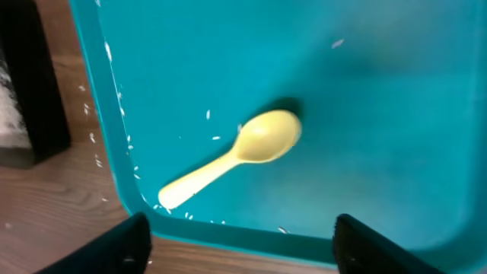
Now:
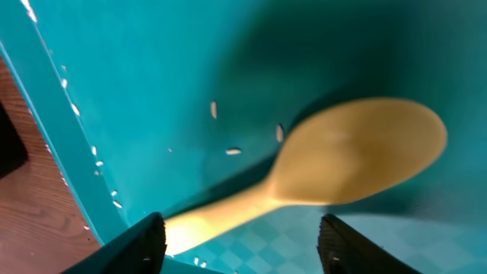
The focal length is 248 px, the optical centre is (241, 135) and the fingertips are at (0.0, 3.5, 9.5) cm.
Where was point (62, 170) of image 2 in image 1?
[106, 149]
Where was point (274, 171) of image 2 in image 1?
[234, 143]
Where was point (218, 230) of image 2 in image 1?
[203, 185]
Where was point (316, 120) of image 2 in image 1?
[255, 119]
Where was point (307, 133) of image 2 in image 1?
[251, 125]
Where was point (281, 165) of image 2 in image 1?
[237, 140]
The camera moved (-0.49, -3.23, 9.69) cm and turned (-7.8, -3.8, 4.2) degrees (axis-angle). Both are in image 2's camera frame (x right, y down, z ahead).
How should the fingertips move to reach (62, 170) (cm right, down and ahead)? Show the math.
In image 1: (106, 149)
Lens distortion: small
Without the rotation = (106, 149) rotated by (7.8, 3.8, -4.2) degrees = (127, 124)
Disparity in x = 127 − 62 = 65 px
Pixels from centre = 127 − 241 = -114 px
Depth = (focal length × move right − pixels from centre × move ahead) ÷ disparity = (248 × (-0.49) − (-114) × 9.69) ÷ 65 = (-121.52 − (-1104.66)) ÷ 65 = 983.14 ÷ 65 = 15.1 cm
Right of the camera ≈ -11.1 cm
Down from the camera ≈ 2.2 cm
From the fingertips = (right, down, depth) − fingertips = (-11.1, 2.2, 15.1) − (0.0, 3.5, 9.5) = (-11.1, -1.3, 5.6) cm
Between the fingers? no
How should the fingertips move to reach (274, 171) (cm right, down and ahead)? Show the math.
In image 1: (234, 143)
Lens distortion: small
Without the rotation = (234, 143) rotated by (7.8, 3.8, -4.2) degrees = (250, 109)
Disparity in y = 109 − 171 = -62 px
Pixels from centre = 109 − 135 = -26 px
Depth = (focal length × move down − pixels from centre × move ahead) ÷ disparity = (248 × (-3.23) − (-26) × 9.69) ÷ (-62) = (-801.04 − (-251.94)) ÷ (-62) = -549.1 ÷ (-62) = 8.9 cm
Right of the camera = (x − centre x) × depth ÷ focal length = (274 − 241) × 8.9 ÷ 248 = 1.2 cm
Down from the camera = (y − centre y) × depth ÷ focal length = (171 − 135) × 8.9 ÷ 248 = 1.3 cm
From the fingertips = (right, down, depth) − fingertips = (1.2, 1.3, 8.9) − (0.0, 3.5, 9.5) = (1.2, -2.2, -0.6) cm
Between the fingers? no
